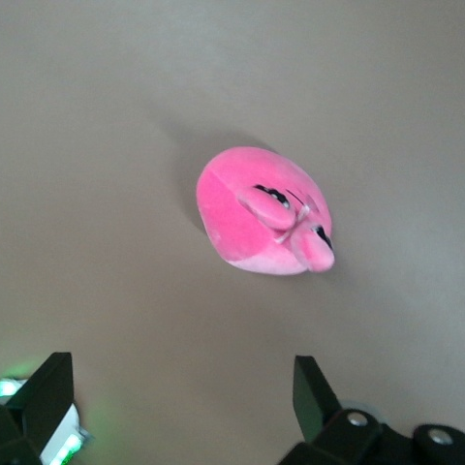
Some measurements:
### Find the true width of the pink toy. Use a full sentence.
The pink toy is roughly 15.6 centimeters across.

